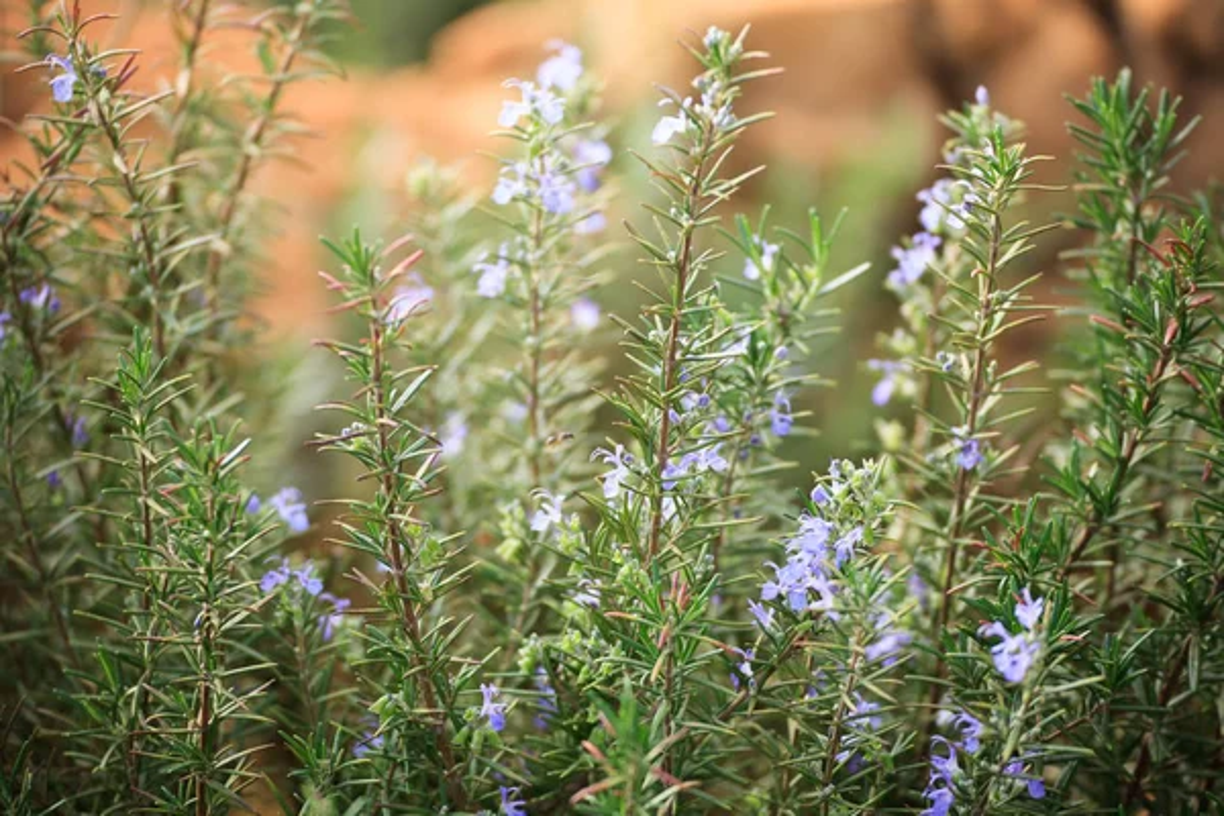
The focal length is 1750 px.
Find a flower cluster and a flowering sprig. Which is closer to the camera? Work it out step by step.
Flower cluster: pixel (823, 551), depth ≈ 55.1 cm
Flowering sprig: pixel (547, 304), depth ≈ 67.6 cm
Comparison: 55.1 < 67.6
Answer: flower cluster
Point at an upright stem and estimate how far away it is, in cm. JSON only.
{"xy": [961, 474], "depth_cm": 62.1}
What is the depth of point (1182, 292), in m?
0.58
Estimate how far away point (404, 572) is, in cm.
55.5
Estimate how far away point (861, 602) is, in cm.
54.1
